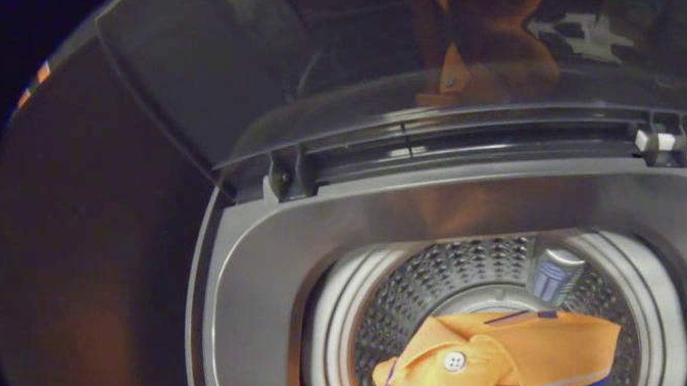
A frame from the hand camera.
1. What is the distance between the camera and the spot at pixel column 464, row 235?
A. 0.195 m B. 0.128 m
A
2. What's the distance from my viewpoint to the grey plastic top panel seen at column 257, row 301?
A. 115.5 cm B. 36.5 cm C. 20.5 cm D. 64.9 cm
C
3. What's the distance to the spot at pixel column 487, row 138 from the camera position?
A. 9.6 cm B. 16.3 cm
B
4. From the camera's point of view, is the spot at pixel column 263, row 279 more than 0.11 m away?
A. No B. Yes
B
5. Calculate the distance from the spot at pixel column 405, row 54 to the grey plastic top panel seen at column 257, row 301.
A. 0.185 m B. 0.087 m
A
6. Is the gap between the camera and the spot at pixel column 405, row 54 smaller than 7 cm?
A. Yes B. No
B
